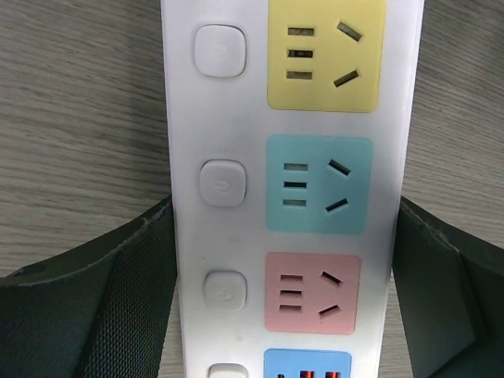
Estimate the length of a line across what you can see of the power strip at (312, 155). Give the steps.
True span ≈ 7.5 cm
Opposite edges: (170, 155), (405, 155)
Apparent span = 405 − 170 = 235 px
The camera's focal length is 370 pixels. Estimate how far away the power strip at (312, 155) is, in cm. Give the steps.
Distance = focal length × true span ÷ apparent span = 370 × 7.5 ÷ 235 = 11.8 cm
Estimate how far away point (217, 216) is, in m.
0.12
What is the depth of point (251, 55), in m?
0.11
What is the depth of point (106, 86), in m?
0.13
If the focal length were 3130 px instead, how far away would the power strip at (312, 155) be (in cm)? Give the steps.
Distance = focal length × true span ÷ apparent span = 3130 × 7.5 ÷ 235 = 99.9 cm
